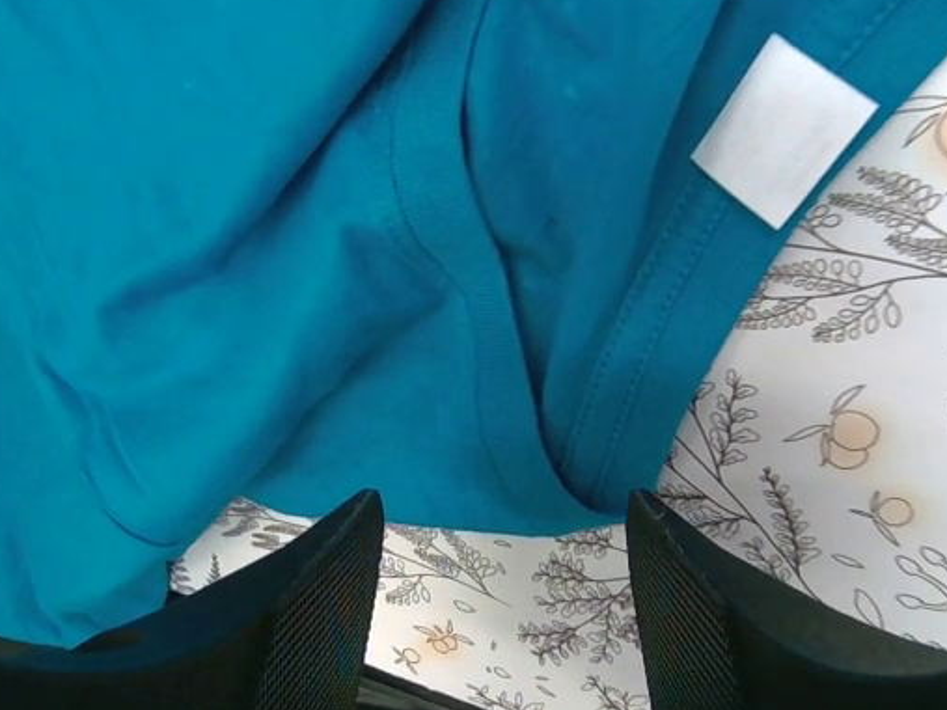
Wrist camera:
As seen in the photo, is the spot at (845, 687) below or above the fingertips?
below
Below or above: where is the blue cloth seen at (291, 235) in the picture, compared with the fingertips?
above
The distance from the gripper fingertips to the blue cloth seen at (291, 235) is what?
7.8 cm
